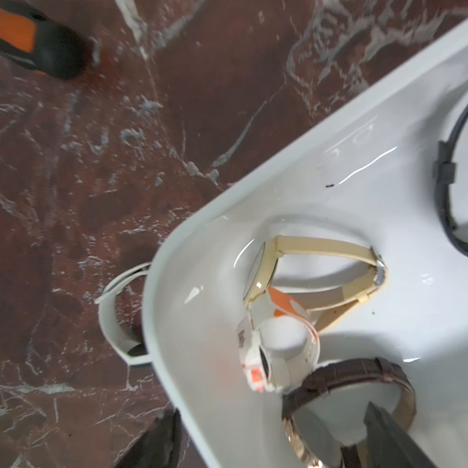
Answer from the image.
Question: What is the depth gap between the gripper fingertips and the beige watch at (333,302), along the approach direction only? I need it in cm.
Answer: 6.9 cm

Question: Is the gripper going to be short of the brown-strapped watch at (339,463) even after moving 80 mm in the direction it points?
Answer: no

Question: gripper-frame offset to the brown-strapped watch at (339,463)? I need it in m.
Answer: right: 0.037 m, down: 0.084 m, forward: 0.035 m

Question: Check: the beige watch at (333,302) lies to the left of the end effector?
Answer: no

